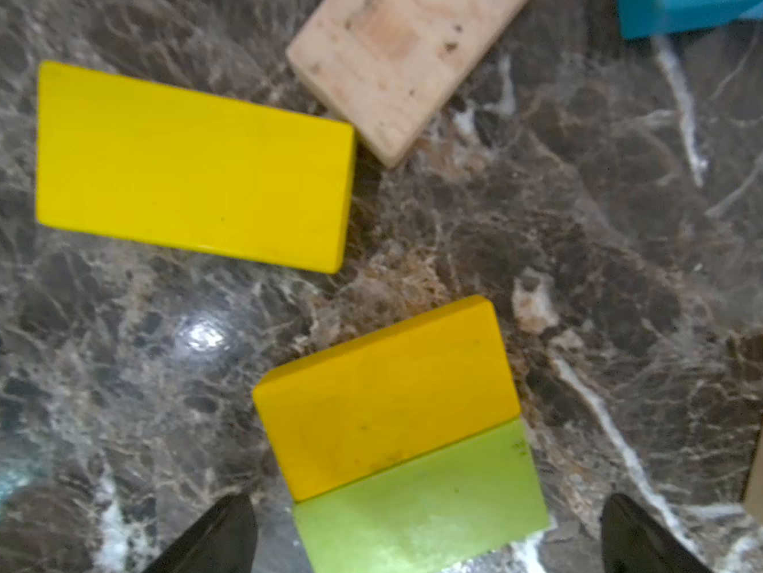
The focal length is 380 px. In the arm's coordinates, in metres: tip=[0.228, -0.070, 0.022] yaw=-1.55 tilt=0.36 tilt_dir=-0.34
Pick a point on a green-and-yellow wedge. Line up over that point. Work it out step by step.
Green-and-yellow wedge: at (400, 459)
Going straight down, the gripper lands at: (422, 511)
Gap right in the image ≈ -0.006 m
Gap up in the image ≈ 0.013 m
Image right, in the arm's axes = (cos(yaw), sin(yaw)) = (cos(-1.55), sin(-1.55)) = (0.021, -1.000)
Image up, in the arm's axes = (-sin(yaw), cos(yaw)) = (1.000, 0.021)
Move = gap right * image right + gap up * image up = -0.006 * (0.021, -1.000) + 0.013 * (1.000, 0.021) = (0.013, 0.006) m
New position = tip + move = (0.228, -0.070) + (0.013, 0.006) = (0.241, -0.064) m
Length of the move = sqrt(0.013^2 + 0.006^2) = 0.014 m
Already lined up (within 0.02 m)? 0.014 < 0.02, so yes
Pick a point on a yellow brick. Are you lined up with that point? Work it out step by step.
Yellow brick: at (193, 167)
Going straight down, the gripper lands at: (422, 511)
Gap right in the image ≈ -0.047 m
Gap up in the image ≈ 0.077 m
Image right, in the arm's axes = (cos(yaw), sin(yaw)) = (cos(-1.55), sin(-1.55)) = (0.021, -1.000)
Image up, in the arm's axes = (-sin(yaw), cos(yaw)) = (1.000, 0.021)
Move = gap right * image right + gap up * image up = -0.047 * (0.021, -1.000) + 0.077 * (1.000, 0.021) = (0.076, 0.049) m
New position = tip + move = (0.228, -0.070) + (0.076, 0.049) = (0.304, -0.021) m
Length of the move = sqrt(0.076^2 + 0.049^2) = 0.090 m
Lined up (within 0.02 m)? 0.090 >= 0.02, so no
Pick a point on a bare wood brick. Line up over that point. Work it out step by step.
Bare wood brick: at (407, 37)
Going straight down, the gripper lands at: (422, 511)
Gap right in the image ≈ -0.003 m
Gap up in the image ≈ 0.102 m
Image right, in the arm's axes = (cos(yaw), sin(yaw)) = (cos(-1.55), sin(-1.55)) = (0.021, -1.000)
Image up, in the arm's axes = (-sin(yaw), cos(yaw)) = (1.000, 0.021)
Move = gap right * image right + gap up * image up = -0.003 * (0.021, -1.000) + 0.102 * (1.000, 0.021) = (0.102, 0.005) m
New position = tip + move = (0.228, -0.070) + (0.102, 0.005) = (0.330, -0.065) m
Length of the move = sqrt(0.102^2 + 0.005^2) = 0.102 m
Already lined up (within 0.02 m)? 0.102 >= 0.02, so no
